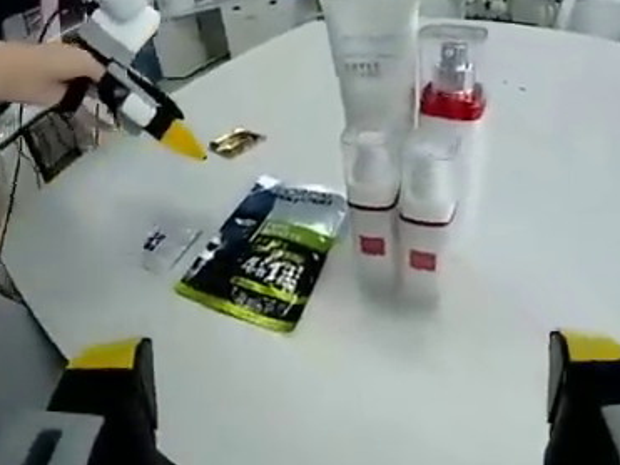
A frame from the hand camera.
<question>Can you estimate how far the spot at pixel x=269, y=149 is from the spot at pixel x=495, y=122, in centimetres? Number only.</question>
<answer>29.3</answer>
<question>How far is the spot at pixel x=577, y=136 from where the picture was taken, in centimetres? Number only.</question>
<answer>33.5</answer>
<question>How far off is the spot at pixel x=157, y=338 from whoever took this picture, in centimetres? Number only.</question>
<answer>25.3</answer>
<question>The spot at pixel x=495, y=122 vs the spot at pixel x=393, y=25: is the first one farther from the camera?</question>
<answer>Yes</answer>
<question>Estimate the camera's range to the spot at pixel x=184, y=144. Report lengths in centimetres. Number only.</question>
<answer>35.0</answer>
<question>How far back from the lens is the spot at pixel x=269, y=149, in centimetres? Number only.</question>
<answer>43.5</answer>
